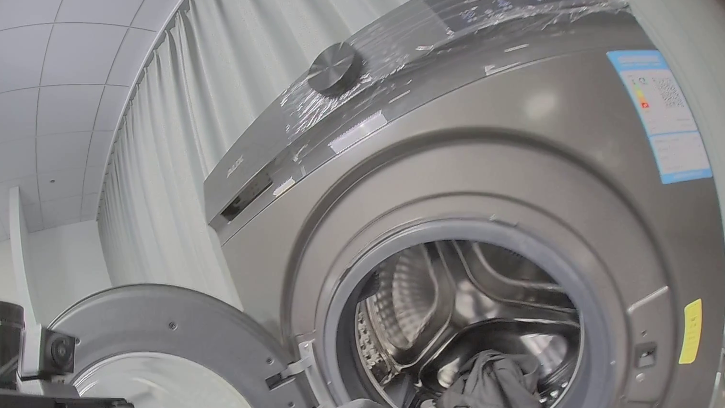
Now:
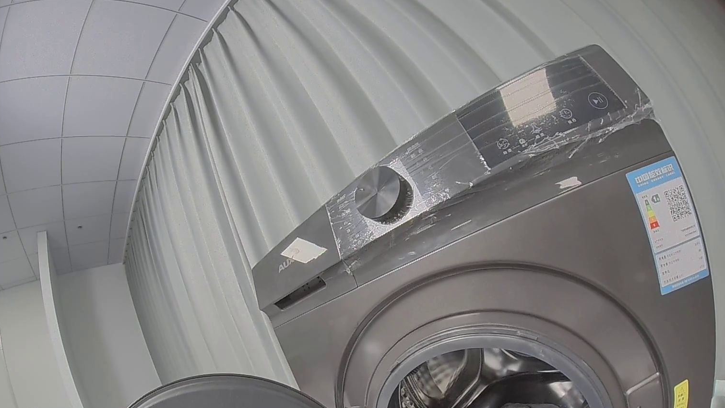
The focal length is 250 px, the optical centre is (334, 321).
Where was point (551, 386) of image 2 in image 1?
[528, 339]
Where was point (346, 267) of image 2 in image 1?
[293, 155]
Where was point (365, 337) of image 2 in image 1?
[314, 240]
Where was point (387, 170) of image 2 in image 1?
[343, 46]
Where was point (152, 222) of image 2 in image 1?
[126, 174]
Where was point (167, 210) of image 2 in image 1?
[141, 160]
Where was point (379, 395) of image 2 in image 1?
[327, 312]
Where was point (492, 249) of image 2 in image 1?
[457, 116]
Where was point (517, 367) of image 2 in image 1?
[491, 314]
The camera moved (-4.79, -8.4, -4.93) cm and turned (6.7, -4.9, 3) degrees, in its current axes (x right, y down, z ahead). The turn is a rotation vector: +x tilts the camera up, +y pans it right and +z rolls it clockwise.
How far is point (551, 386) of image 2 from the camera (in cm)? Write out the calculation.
Same point in image 1: (528, 339)
Lens distortion: too large to triangulate
Depth by eye ≈ 44.4 cm
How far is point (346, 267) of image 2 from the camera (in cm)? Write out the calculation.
Same point in image 1: (293, 155)
Lens distortion: too large to triangulate
Depth by eye ≈ 32.0 cm
